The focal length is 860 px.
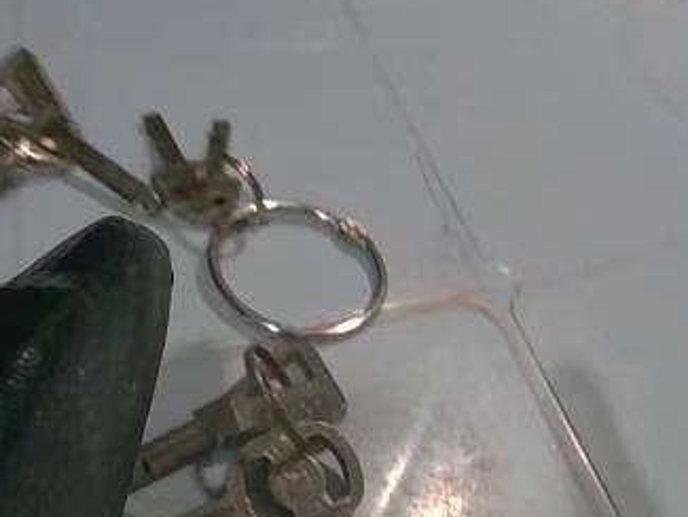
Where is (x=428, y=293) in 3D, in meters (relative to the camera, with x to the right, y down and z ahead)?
(0.020, 0.008, 0.206)

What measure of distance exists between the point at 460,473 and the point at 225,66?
0.147 meters

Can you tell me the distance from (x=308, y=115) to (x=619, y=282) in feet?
0.325

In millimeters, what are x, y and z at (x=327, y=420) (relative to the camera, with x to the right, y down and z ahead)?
(-3, 31, 168)

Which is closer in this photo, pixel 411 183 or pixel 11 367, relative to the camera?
pixel 11 367

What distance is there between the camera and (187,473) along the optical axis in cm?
15.9

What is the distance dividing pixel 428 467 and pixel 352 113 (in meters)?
0.121

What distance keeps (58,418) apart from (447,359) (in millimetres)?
130

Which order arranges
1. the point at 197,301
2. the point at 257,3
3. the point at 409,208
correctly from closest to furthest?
the point at 197,301
the point at 409,208
the point at 257,3

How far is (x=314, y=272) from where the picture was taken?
203 mm

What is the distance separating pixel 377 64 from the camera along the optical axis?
28.4cm

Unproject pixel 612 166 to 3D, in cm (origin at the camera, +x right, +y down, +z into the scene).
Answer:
(8.4, -2.9, 26.8)

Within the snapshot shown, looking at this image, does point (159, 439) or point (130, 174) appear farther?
point (130, 174)

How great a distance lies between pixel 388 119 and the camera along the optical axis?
10.22 inches

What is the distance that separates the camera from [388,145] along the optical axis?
248mm

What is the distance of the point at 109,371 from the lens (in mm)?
83

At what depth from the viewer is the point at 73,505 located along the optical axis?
0.245ft

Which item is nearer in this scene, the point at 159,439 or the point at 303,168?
the point at 159,439

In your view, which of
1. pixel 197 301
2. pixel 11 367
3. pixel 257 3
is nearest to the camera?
pixel 11 367

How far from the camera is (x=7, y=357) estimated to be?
69 mm

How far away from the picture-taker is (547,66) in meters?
0.310
